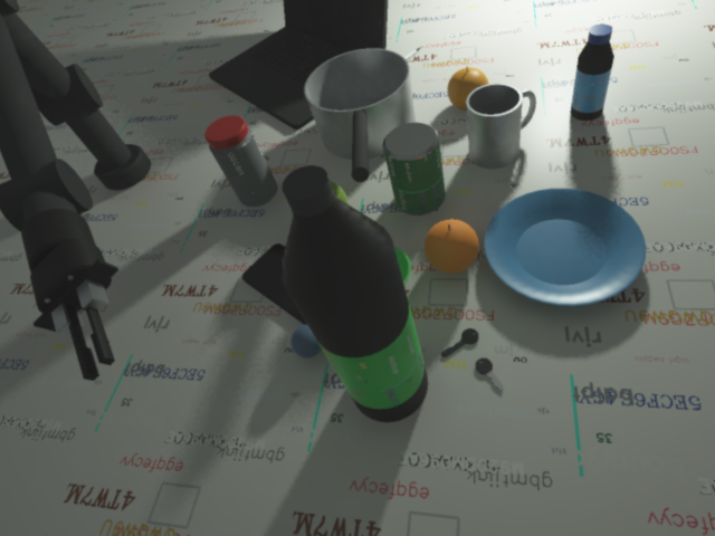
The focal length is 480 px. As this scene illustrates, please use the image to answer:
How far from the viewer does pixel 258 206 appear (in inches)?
30.22

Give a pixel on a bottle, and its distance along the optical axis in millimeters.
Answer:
(352, 297), 334 millimeters

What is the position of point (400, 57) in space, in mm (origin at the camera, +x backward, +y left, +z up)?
(-772, -70, 338)

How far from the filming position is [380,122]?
2.408 ft

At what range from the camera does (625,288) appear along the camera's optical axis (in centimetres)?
52.3

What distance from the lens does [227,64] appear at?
1.06m

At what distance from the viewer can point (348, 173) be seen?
30.49 inches

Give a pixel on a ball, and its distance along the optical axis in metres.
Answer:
(304, 343), 0.559 metres

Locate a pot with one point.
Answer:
[359, 89]

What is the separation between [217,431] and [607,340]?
1.466ft

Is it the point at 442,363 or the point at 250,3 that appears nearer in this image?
the point at 442,363

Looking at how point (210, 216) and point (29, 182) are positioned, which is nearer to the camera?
point (29, 182)

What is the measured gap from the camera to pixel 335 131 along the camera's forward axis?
754 mm

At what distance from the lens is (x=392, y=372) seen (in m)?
0.43

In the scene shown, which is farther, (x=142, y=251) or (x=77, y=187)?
(x=142, y=251)

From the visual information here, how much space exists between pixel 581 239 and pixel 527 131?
23.0 cm

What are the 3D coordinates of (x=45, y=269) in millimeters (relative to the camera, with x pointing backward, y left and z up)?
(-512, 321, -2)

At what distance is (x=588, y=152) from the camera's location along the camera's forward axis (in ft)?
2.25

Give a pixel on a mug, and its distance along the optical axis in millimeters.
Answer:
(499, 130), 653 millimeters

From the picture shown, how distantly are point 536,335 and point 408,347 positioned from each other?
192 mm

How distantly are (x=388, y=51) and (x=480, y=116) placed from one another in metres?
0.24
